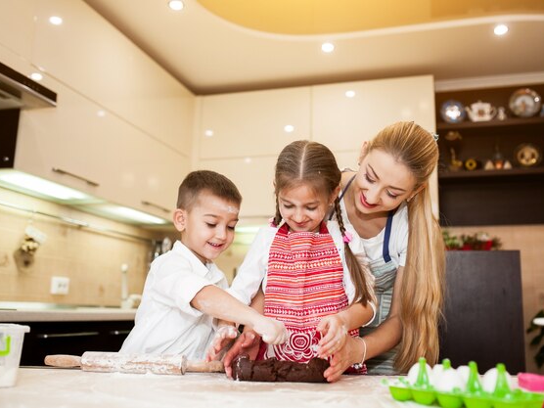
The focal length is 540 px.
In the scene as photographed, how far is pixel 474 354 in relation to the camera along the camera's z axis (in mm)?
2610

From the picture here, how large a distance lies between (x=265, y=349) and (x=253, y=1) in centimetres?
218

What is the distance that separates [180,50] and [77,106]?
0.93 meters

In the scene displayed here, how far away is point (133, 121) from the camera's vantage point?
3061 mm

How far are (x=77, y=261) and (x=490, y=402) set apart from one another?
9.14 ft

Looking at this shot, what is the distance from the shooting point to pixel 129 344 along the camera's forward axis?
1.31 metres

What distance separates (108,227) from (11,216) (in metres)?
0.79

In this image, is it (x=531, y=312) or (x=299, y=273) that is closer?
(x=299, y=273)

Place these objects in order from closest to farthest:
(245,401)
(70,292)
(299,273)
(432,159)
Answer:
(245,401)
(299,273)
(432,159)
(70,292)

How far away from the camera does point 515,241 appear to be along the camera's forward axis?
3.54 m

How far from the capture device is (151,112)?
128 inches

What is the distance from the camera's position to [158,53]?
3338 millimetres

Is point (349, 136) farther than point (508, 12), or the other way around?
point (349, 136)

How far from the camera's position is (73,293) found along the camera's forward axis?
2.96 metres

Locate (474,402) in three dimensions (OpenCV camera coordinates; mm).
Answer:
(214, 210, 564)

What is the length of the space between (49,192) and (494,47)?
2.60m

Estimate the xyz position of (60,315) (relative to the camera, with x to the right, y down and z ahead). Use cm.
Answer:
(-79, 42, 204)

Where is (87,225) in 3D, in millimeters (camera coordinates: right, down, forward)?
(-1045, 122, 3072)

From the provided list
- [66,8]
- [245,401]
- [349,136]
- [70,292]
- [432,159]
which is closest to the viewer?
[245,401]

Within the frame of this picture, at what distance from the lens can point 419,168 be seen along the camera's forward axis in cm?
140

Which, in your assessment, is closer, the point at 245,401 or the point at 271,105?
the point at 245,401

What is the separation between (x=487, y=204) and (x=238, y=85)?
1894 mm

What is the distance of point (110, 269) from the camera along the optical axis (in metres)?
3.31
